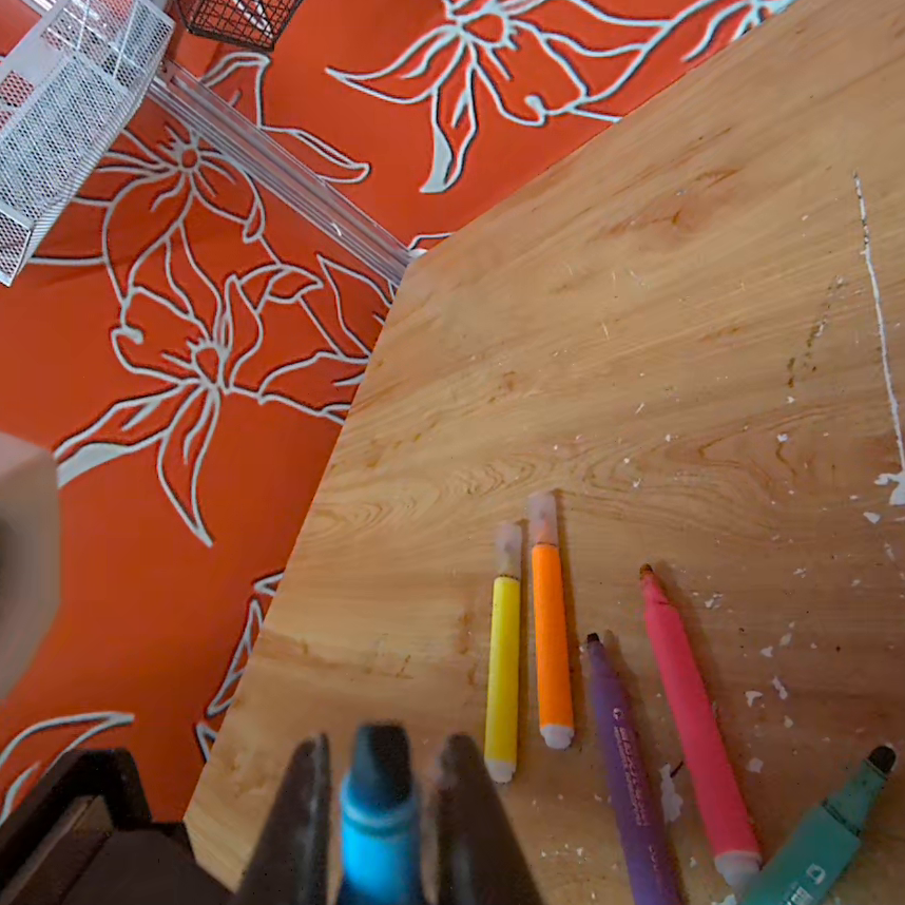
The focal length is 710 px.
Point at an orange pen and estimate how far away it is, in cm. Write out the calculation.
Position in the image: (546, 571)
Opposite edges: (541, 493), (558, 748)
Apparent size = sqrt((558 - 541)^2 + (748 - 493)^2) = 256 px
Actual size: about 14.0 cm
Distance = focal length * actual size / apparent size = 710 * 14.0 / 256 = 38.8 cm
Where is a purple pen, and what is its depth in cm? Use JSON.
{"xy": [652, 874], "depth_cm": 25.6}
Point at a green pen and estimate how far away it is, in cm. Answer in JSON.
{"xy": [821, 848], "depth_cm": 21.8}
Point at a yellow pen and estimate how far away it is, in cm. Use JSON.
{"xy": [504, 659], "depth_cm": 37.6}
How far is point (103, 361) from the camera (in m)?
0.722
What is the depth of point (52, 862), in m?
0.120
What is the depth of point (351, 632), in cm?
54.6
